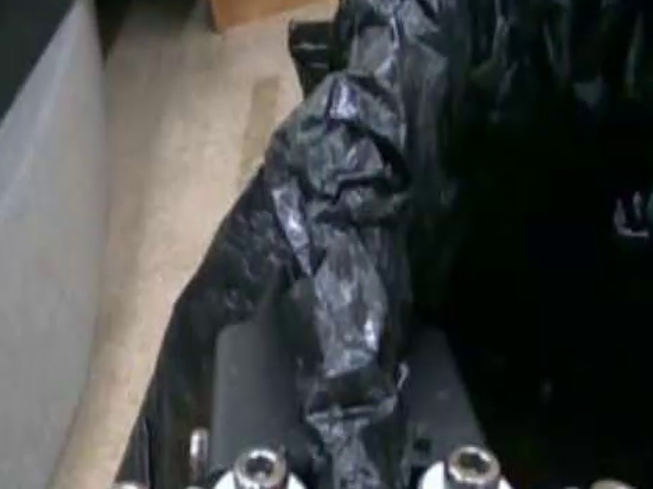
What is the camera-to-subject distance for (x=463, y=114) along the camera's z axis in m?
0.15

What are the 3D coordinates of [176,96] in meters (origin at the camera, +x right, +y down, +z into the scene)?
(-0.234, -0.171, 1.052)

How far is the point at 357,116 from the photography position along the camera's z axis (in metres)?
0.12

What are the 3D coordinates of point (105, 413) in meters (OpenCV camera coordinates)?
(-0.206, 0.118, 0.611)

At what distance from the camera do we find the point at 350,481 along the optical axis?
9.2 cm

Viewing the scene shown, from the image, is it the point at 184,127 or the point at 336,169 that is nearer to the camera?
the point at 336,169

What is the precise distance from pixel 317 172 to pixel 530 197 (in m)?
0.09

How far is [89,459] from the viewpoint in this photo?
0.57 metres

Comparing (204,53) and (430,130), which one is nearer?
(430,130)

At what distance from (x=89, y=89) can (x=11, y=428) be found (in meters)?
0.41

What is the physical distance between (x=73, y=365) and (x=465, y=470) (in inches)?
22.42

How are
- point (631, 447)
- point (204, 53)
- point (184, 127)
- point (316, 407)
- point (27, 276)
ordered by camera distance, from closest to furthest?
point (316, 407)
point (631, 447)
point (27, 276)
point (184, 127)
point (204, 53)

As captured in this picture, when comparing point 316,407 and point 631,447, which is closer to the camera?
point 316,407

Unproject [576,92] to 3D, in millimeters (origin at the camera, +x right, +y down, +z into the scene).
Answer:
(62, -28, 180)

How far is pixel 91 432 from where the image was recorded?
59.7cm

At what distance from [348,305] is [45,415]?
50.8 centimetres

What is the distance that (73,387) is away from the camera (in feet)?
1.96

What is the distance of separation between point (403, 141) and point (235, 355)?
41 millimetres

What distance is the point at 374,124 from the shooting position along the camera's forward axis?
122 mm

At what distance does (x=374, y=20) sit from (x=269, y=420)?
0.06m

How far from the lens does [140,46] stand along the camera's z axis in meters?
1.23

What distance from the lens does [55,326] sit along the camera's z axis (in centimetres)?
57.7

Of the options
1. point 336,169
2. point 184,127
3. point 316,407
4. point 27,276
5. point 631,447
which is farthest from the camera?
point 184,127
